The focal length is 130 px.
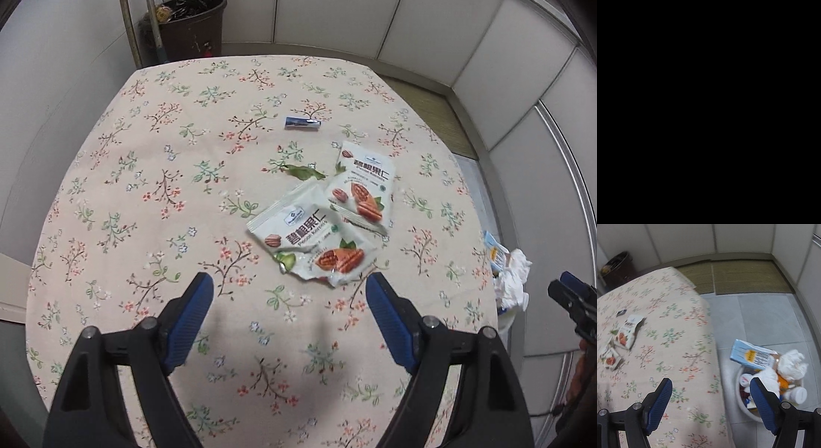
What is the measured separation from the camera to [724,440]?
6.69 inches

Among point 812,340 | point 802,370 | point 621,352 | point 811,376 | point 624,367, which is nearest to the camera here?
point 802,370

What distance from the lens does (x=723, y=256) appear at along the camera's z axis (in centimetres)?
80.1

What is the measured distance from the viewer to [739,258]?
812 millimetres

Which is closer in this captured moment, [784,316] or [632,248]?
[784,316]

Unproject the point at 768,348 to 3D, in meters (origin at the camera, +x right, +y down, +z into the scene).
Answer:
(0.248, 0.047, 0.499)

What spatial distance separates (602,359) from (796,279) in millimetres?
876

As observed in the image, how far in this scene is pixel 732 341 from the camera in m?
0.54

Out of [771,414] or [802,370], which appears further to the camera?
[802,370]

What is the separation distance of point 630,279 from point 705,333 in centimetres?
76.8

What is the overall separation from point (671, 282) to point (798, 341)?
568 millimetres

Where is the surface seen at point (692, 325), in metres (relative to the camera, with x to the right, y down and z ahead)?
(-0.037, -0.023, 0.282)

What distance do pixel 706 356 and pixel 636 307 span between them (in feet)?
0.87

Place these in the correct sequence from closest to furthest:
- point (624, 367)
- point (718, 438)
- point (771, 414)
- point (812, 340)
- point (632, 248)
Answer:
point (771, 414) < point (718, 438) < point (624, 367) < point (812, 340) < point (632, 248)

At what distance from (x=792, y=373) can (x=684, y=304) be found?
0.995 ft

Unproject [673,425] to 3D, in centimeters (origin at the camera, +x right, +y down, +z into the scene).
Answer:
(-6.4, 15.8, 18.6)

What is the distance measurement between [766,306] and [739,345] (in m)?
0.42

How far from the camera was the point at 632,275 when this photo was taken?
706 mm

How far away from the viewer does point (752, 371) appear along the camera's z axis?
28.3 centimetres

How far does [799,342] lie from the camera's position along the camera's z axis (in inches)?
19.29

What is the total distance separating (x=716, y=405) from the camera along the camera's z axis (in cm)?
20.2

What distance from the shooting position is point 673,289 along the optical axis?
35.5 centimetres

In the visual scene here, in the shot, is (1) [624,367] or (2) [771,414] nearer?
(2) [771,414]
